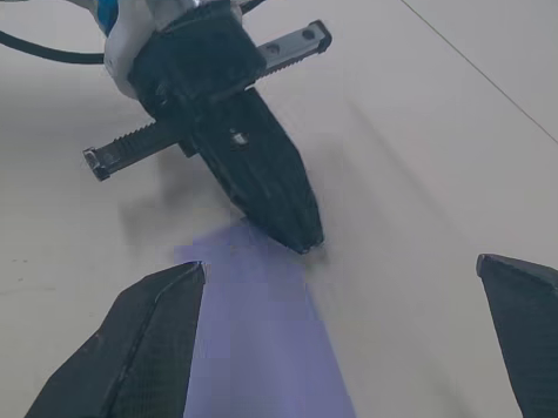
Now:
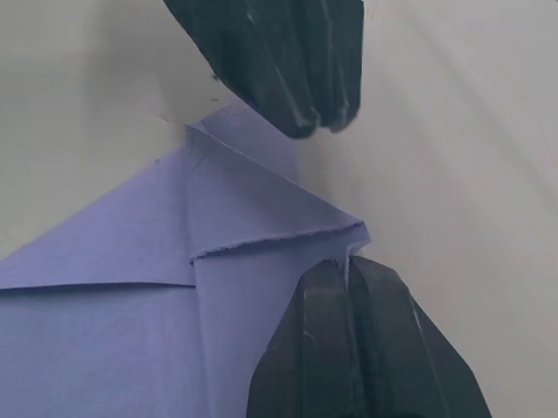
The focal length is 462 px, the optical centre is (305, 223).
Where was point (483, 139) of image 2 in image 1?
[439, 177]
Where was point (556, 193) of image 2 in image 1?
[497, 206]
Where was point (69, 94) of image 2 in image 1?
[161, 204]
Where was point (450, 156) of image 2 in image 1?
[415, 195]
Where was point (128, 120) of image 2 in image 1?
[200, 213]
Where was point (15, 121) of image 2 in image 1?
[135, 227]
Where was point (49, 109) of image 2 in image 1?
[152, 216]
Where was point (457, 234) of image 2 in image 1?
[422, 248]
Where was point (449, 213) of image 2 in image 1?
[415, 235]
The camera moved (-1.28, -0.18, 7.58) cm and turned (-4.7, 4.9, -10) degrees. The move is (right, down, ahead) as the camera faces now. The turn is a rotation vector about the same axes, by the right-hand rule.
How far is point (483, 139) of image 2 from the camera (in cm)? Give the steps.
In image 1: (439, 177)
Lens distortion: small
Corrected for the turn = (439, 177) rotated by (4.7, -4.9, 10) degrees = (407, 160)
Disparity in x = 407 - 483 = -76 px
Pixels from centre = 407 - 305 = 102 px
Depth = (focal length * move right - pixels from centre * move ahead) / disparity = (462 * (-1.28) - 102 * 7.58) / (-76) = (-591.36 - 773.16) / (-76) = -1364.52 / (-76) = 18.0 cm
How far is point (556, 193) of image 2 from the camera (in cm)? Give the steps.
In image 1: (497, 206)
Lens distortion: small
Corrected for the turn = (497, 206) rotated by (4.7, -4.9, 10) degrees = (456, 199)
Disparity in x = 456 - 556 = -100 px
Pixels from centre = 456 - 305 = 151 px
Depth = (focal length * move right - pixels from centre * move ahead) / disparity = (462 * (-1.28) - 151 * 7.58) / (-100) = (-591.36 - 1144.58) / (-100) = -1735.94 / (-100) = 17.4 cm
